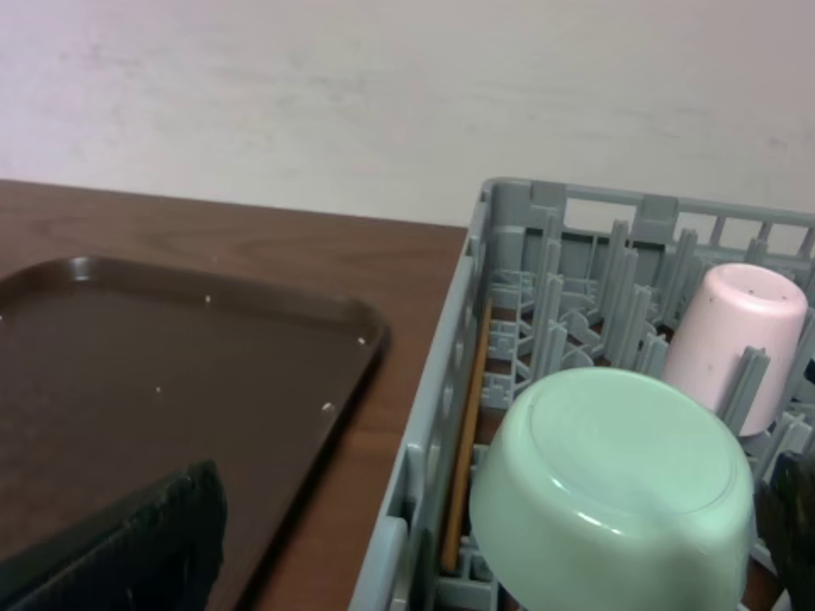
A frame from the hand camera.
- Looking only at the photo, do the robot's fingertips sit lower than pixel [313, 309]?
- Yes.
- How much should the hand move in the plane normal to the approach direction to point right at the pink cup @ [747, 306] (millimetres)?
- Right: 142 mm, down: 54 mm.
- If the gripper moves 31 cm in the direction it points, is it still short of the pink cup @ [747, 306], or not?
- No.
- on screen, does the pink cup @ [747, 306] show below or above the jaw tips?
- Above.
